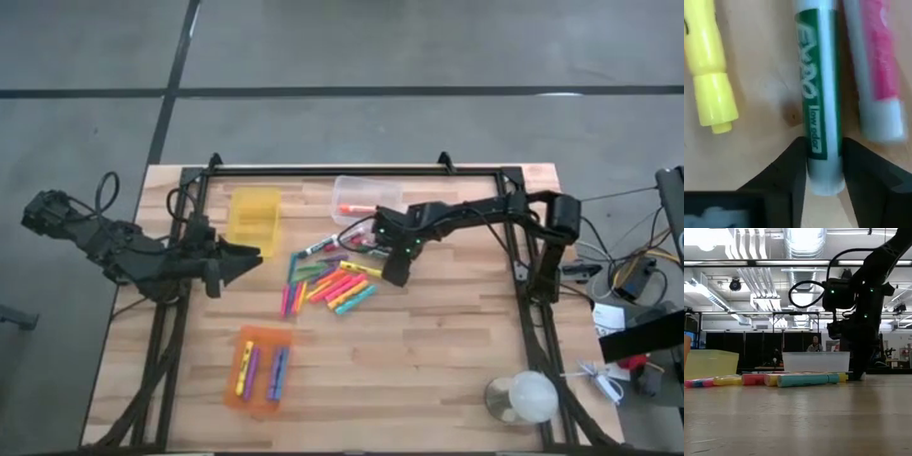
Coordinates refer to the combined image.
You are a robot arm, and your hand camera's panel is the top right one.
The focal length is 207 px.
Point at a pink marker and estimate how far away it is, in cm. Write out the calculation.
Position in the image: (876, 69)
Edge pixels: (855, 73), (896, 67)
Size in pixels = √((896 - 855)² + (73 - 67)²) = 41 px
True size ≈ 1.6 cm
Depth = focal length × true size / size in pixels = 207 × 1.6 / 41 = 8.1 cm
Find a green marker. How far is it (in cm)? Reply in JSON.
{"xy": [817, 95], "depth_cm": 8.2}
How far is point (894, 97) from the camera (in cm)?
8.1
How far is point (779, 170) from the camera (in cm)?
6.9
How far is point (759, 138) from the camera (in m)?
0.107
